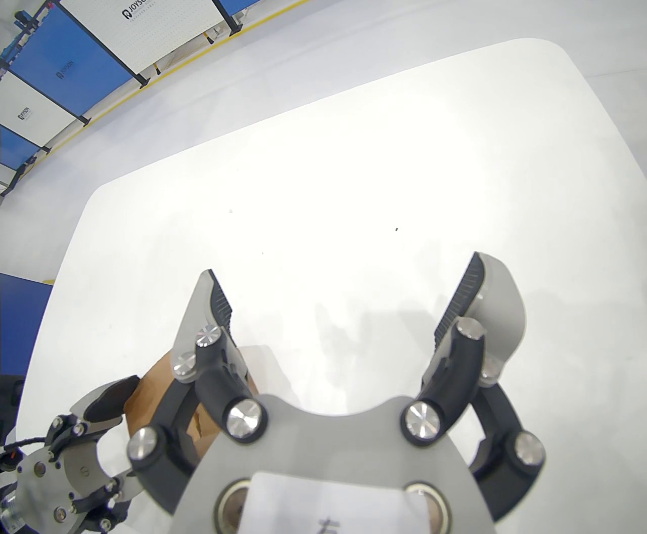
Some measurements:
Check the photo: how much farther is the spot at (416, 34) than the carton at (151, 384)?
1186 mm
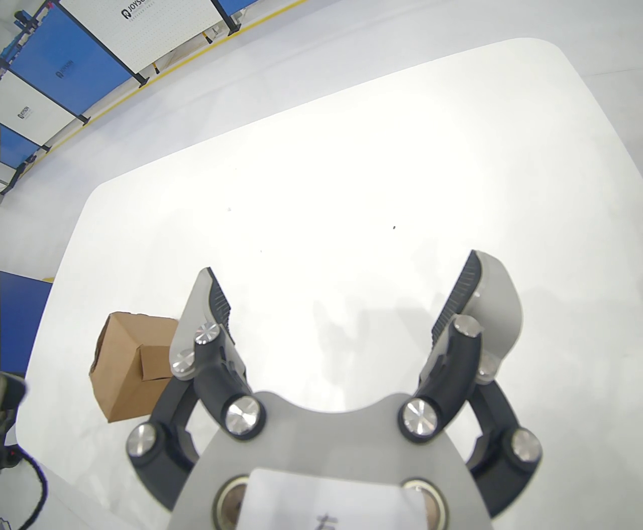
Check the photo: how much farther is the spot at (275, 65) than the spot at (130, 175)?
1252 mm
